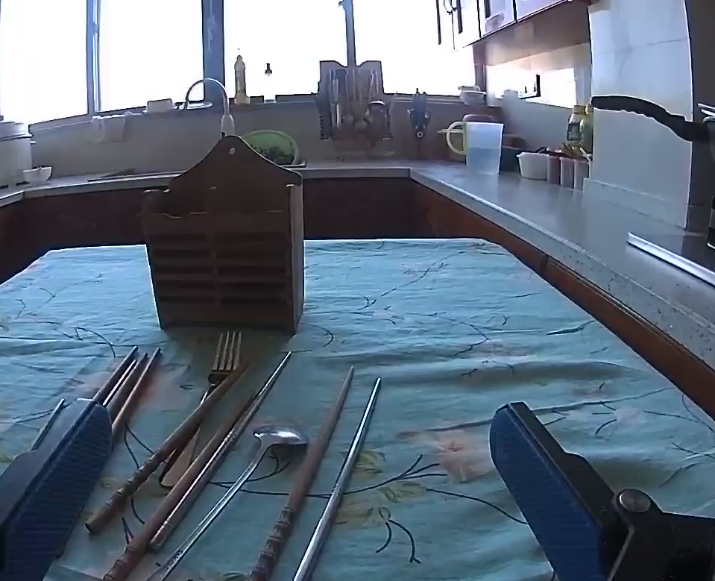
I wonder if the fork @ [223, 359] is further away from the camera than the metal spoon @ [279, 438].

yes

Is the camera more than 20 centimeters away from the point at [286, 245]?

yes

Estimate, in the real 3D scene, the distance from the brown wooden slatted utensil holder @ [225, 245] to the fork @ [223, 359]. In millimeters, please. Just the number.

105

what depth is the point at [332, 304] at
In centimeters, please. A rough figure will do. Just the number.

50

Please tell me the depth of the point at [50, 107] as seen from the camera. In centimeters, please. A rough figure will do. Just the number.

182

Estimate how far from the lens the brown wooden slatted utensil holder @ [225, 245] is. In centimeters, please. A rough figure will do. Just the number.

40

